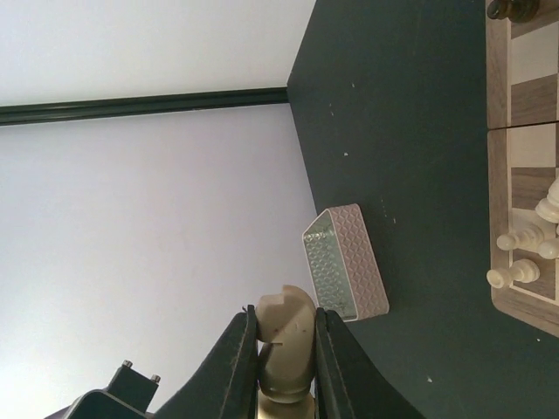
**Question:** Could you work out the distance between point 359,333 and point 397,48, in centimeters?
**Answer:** 46.1

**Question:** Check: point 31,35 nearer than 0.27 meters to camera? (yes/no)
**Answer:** No.

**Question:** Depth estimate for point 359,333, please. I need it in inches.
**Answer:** 23.9

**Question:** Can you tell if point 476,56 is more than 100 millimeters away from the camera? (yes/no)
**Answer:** Yes.

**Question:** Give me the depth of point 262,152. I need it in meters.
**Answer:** 0.822

